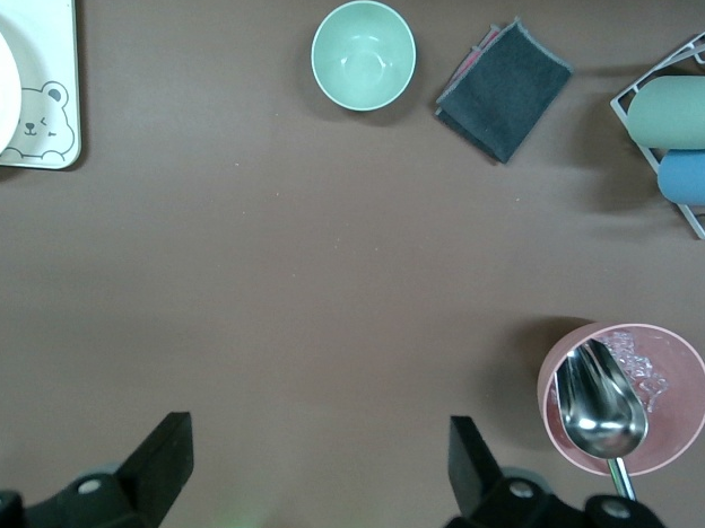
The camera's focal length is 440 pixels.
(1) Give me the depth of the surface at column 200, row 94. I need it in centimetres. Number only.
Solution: 56.6
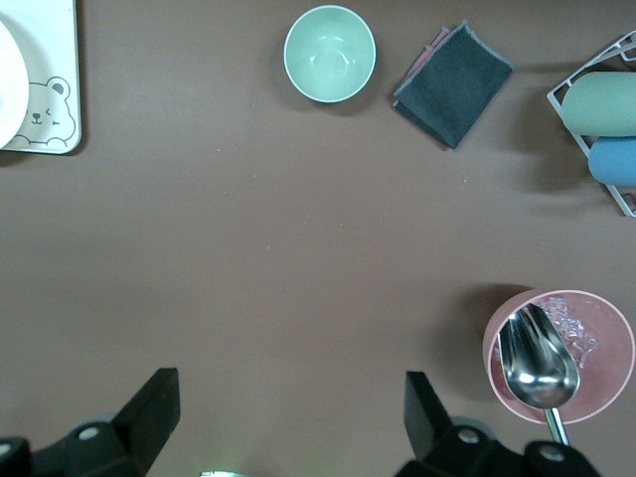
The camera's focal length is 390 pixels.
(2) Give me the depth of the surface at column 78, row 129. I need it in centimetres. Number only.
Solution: 57.2
